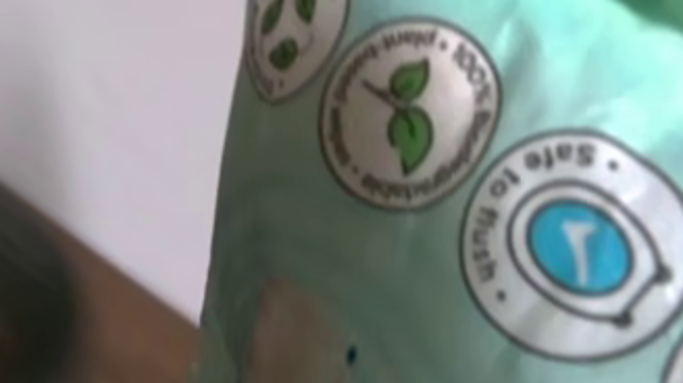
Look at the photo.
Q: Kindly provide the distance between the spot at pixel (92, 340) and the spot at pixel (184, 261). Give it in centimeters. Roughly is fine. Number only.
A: 11
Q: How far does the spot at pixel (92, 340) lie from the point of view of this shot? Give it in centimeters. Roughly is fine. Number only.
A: 60
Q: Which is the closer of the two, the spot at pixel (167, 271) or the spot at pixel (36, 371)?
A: spot at pixel (36, 371)
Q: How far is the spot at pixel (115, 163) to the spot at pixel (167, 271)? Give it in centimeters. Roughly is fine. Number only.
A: 13
